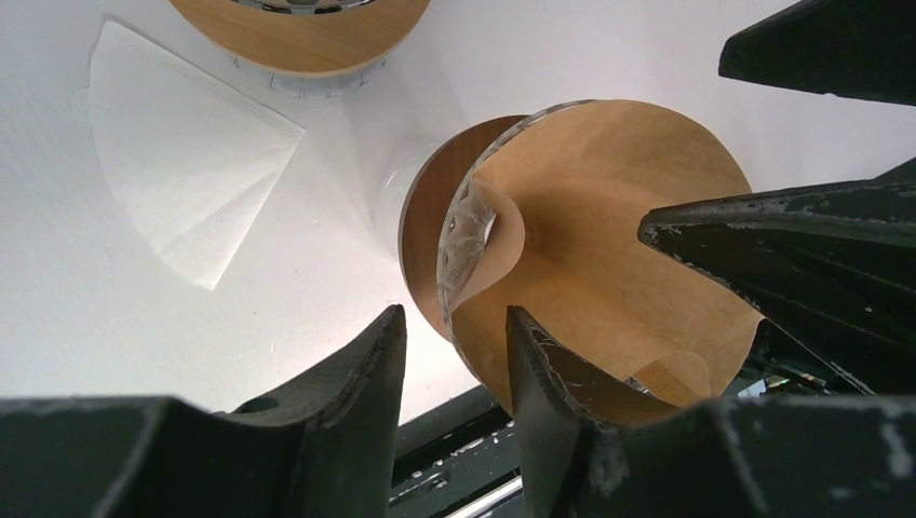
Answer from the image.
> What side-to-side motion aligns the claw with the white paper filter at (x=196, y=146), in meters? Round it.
Left 0.16 m
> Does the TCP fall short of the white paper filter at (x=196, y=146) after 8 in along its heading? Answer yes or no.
No
